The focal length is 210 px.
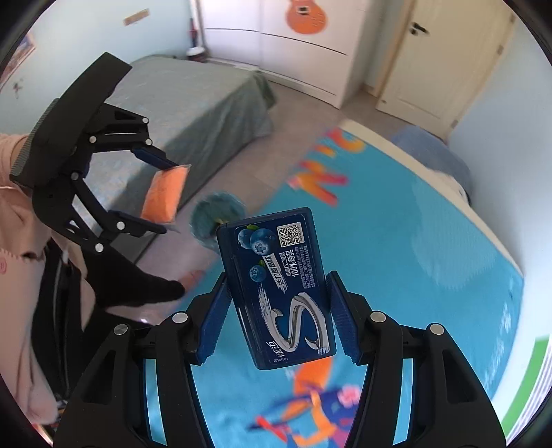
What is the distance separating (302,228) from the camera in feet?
0.359

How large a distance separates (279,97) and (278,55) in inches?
16.50

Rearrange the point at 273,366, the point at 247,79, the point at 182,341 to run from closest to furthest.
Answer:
the point at 182,341, the point at 273,366, the point at 247,79

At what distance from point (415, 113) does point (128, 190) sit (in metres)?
2.192

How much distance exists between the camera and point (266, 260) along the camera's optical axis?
109 mm

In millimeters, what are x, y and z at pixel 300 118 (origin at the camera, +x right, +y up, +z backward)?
(162, 809, -1444)

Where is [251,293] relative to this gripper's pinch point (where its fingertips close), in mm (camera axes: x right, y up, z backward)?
(-15, 1, 21)

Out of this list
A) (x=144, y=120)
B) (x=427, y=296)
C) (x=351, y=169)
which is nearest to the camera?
(x=144, y=120)

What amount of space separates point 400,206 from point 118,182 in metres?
0.944

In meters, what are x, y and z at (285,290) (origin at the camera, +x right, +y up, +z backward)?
(0.003, -0.034, -0.108)

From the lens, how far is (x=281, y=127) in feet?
4.561

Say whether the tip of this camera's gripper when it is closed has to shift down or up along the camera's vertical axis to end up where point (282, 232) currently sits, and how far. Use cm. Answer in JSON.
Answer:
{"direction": "up", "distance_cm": 3.3}

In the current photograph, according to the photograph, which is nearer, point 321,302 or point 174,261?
point 321,302

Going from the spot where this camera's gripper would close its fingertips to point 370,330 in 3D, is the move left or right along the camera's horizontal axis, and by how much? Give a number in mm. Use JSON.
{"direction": "right", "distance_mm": 34}

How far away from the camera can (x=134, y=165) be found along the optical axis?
2.310ft

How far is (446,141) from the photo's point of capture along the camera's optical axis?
1448mm

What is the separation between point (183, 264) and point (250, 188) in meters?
0.562

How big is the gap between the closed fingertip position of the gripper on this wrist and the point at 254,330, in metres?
0.034

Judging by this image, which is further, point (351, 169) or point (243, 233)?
point (351, 169)

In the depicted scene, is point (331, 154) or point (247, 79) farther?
point (247, 79)

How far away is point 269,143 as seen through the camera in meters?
1.325

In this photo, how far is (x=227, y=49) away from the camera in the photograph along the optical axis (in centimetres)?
154.4

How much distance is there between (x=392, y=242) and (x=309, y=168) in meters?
0.176

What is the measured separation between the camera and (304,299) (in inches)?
4.23

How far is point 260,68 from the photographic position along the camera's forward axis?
159.5 centimetres

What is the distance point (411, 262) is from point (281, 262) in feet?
0.873

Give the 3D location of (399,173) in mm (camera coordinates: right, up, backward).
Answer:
(226, 99, -342)
